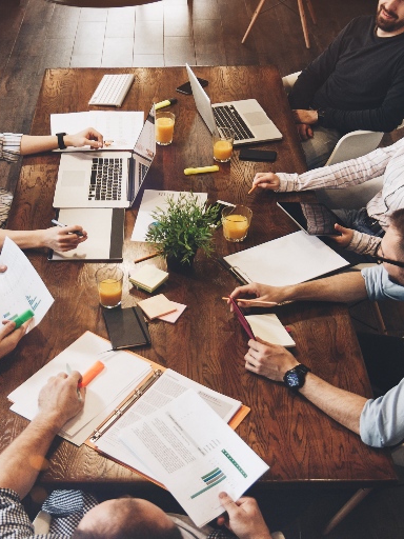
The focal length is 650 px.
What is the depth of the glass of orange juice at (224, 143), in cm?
252.3
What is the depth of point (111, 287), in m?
1.943
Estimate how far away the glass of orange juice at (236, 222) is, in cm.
217.6
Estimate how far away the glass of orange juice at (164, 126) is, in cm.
263.9
